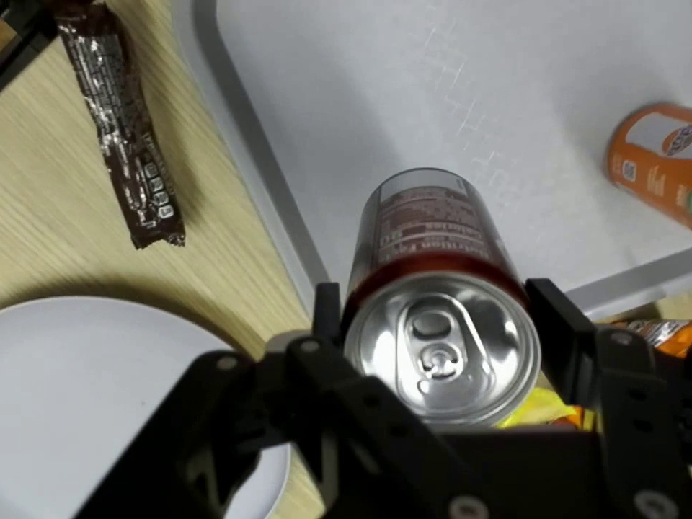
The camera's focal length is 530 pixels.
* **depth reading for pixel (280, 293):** 35.9 cm
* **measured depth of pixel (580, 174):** 32.9 cm
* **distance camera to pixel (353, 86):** 30.1 cm
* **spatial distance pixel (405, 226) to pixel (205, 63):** 17.6 cm
